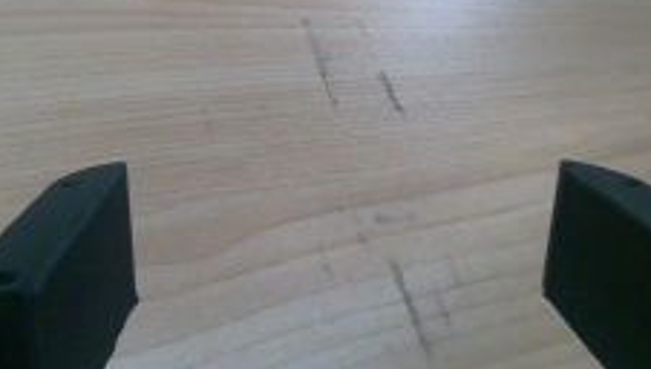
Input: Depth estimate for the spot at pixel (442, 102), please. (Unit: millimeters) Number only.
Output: 218
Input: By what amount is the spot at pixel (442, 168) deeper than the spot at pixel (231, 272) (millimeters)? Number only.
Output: 34
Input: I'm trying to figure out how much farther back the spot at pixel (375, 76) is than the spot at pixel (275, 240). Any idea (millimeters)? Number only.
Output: 45
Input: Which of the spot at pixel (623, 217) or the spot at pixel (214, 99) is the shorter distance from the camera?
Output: spot at pixel (623, 217)
